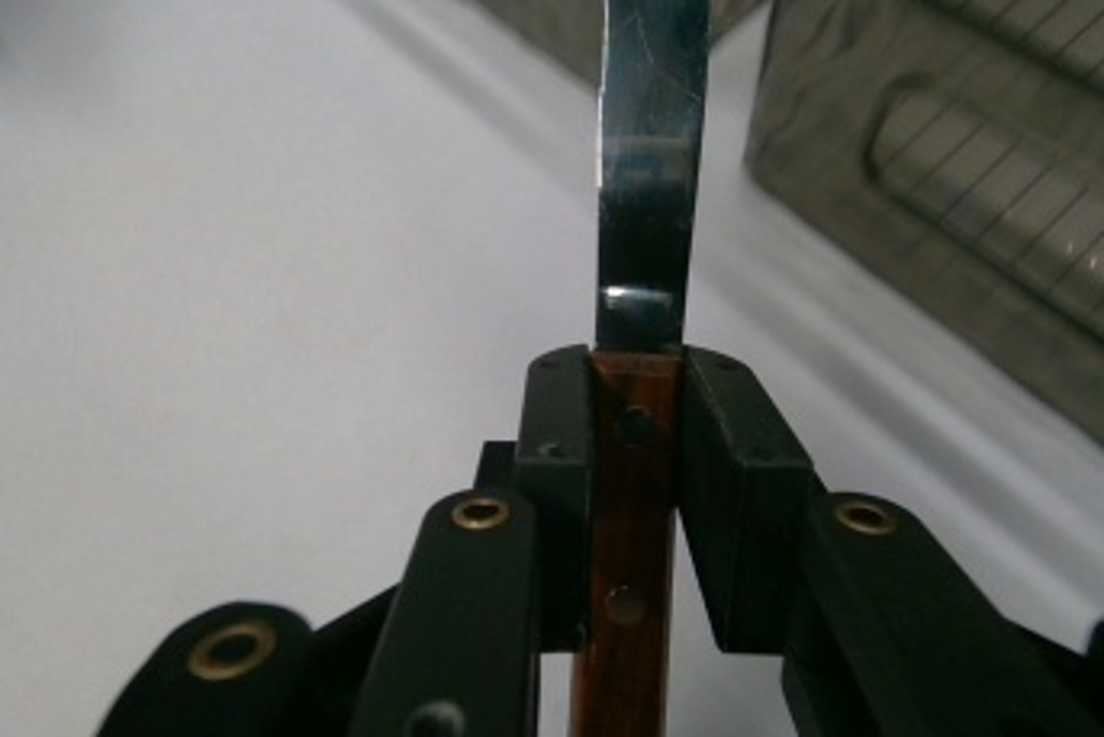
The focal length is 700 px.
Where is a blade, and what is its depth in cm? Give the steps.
Pixel: (661, 72)
Edge pixels: (600, 154), (696, 159)
Size in the image = √((696 − 600)² + (159 − 154)²) = 96 px
Physical size ≈ 1.2 cm
Distance from the camera = focal length × physical size / size in the image = 700 × 1.2 / 96 = 8.8 cm
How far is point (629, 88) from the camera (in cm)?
8.5
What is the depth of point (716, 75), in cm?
21.2
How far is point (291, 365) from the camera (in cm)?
19.3
